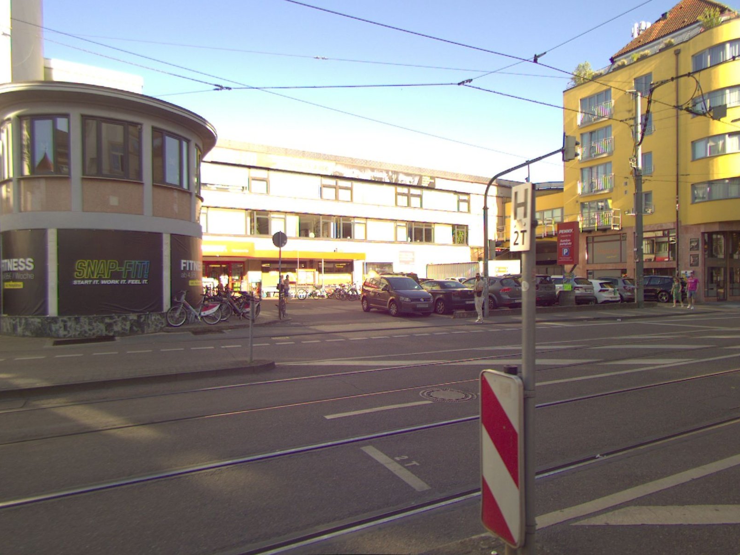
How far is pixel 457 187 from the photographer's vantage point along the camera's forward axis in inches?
1720

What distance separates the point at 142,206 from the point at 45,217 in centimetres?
245

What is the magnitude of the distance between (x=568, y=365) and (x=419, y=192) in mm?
34734

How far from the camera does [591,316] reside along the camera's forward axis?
57.7 ft

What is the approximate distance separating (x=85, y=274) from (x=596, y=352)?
515 inches

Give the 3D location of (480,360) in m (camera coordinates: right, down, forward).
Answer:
(1.99, 1.45, 8.26)

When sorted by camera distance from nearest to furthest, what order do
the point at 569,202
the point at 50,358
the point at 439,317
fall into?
the point at 50,358 → the point at 439,317 → the point at 569,202

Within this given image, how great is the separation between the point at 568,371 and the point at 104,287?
12141 millimetres

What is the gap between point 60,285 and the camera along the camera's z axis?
493 inches

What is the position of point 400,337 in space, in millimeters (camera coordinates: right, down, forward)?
(785, 1482, 11699)

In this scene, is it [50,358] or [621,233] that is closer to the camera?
[50,358]

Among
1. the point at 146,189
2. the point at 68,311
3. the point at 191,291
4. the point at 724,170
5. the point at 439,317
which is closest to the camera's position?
the point at 68,311

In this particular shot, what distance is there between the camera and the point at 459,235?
4461cm

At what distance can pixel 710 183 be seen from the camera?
2965cm

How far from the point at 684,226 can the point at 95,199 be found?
34.2 metres

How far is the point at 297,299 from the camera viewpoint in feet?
82.6

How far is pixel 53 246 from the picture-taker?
41.1 ft

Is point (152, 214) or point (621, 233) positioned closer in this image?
point (152, 214)

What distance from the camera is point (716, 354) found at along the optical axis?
8.82m

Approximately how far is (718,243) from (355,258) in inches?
1033

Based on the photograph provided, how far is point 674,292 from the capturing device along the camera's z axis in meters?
26.3

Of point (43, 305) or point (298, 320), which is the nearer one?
point (43, 305)

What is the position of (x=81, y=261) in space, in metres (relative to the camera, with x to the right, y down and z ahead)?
(-8.06, -0.42, 12.61)
